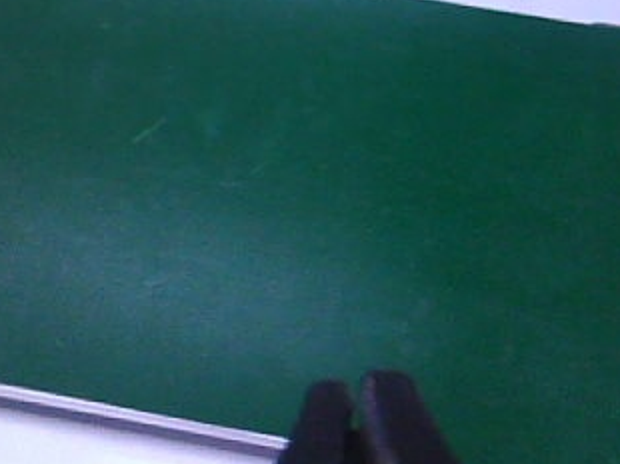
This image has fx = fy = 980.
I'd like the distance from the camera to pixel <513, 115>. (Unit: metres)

0.30 meters

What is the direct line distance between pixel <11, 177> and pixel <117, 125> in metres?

0.04 meters

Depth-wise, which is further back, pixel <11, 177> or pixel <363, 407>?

pixel <11, 177>

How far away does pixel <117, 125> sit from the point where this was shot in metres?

0.31 meters

